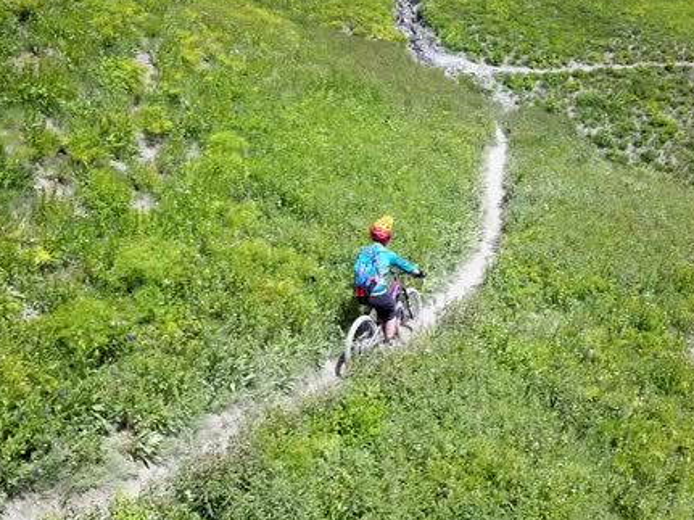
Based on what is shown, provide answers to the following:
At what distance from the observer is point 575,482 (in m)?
11.5

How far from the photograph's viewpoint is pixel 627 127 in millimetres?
39284

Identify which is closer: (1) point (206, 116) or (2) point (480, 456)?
(2) point (480, 456)

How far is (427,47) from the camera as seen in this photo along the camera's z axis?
4662 cm

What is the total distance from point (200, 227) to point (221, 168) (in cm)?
274

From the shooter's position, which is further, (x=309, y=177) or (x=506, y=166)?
(x=506, y=166)

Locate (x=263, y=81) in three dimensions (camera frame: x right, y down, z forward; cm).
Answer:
(-250, -537, 2301)

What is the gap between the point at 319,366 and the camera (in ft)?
45.3

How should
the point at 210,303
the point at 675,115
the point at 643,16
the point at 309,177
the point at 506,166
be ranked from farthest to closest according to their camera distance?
the point at 643,16
the point at 675,115
the point at 506,166
the point at 309,177
the point at 210,303

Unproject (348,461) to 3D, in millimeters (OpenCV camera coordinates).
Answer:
(30, 2934, 11108)

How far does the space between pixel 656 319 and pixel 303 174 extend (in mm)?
9238

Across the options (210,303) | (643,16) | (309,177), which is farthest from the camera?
(643,16)

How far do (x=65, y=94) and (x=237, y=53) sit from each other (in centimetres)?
773

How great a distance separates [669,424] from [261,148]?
11.6 m

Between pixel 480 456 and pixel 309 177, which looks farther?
pixel 309 177

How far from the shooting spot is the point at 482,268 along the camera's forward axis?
1917 cm

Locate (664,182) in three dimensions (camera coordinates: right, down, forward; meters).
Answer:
(13.44, -3.28, 31.21)

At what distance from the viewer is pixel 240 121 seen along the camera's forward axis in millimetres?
20236

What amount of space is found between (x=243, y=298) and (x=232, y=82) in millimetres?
9780

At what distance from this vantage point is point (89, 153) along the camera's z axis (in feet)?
52.6

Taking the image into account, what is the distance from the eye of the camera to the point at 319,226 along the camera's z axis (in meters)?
17.6

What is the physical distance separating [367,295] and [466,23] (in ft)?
130

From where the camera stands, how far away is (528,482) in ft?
36.6
